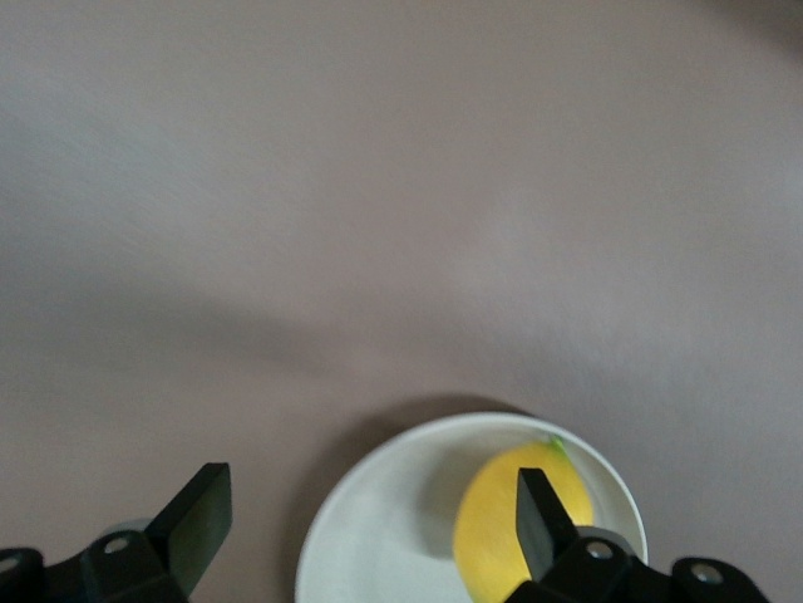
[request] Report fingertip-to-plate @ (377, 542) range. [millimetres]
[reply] 129
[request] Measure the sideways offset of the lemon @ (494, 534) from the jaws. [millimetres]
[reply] 53 to the right
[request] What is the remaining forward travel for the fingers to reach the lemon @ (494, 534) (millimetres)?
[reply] 63
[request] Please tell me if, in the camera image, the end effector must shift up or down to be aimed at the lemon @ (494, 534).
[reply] down
